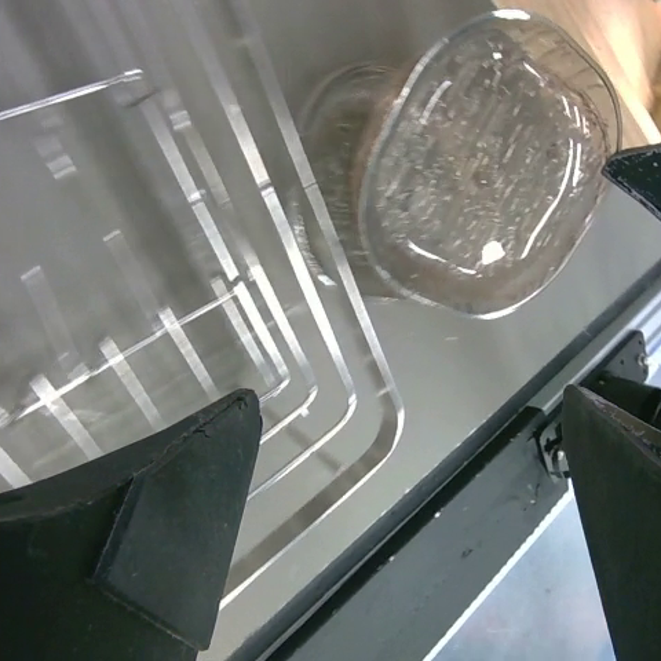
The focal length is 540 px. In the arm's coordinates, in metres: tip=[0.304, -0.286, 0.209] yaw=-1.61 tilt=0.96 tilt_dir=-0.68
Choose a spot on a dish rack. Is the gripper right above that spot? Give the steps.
Dish rack: pixel (137, 285)
Going straight down, the gripper lands at: (187, 326)
Offset right in the picture ≈ -0.025 m
Offset up in the picture ≈ 0.023 m
Picture right, in the arm's axes = (cos(yaw), sin(yaw)) = (cos(-1.61), sin(-1.61)) = (-0.039, -0.999)
Picture up, in the arm's axes = (-sin(yaw), cos(yaw)) = (0.999, -0.039)
Move = offset right · picture right + offset up · picture up = -0.025 · (-0.039, -0.999) + 0.023 · (0.999, -0.039) = (0.024, 0.024) m
New position = tip + move = (0.304, -0.286) + (0.024, 0.024) = (0.328, -0.262) m
Length of the move = √(0.024² + 0.024²) = 0.034 m
Lined up (within 0.02 m)? 0.034 ≥ 0.02, so no
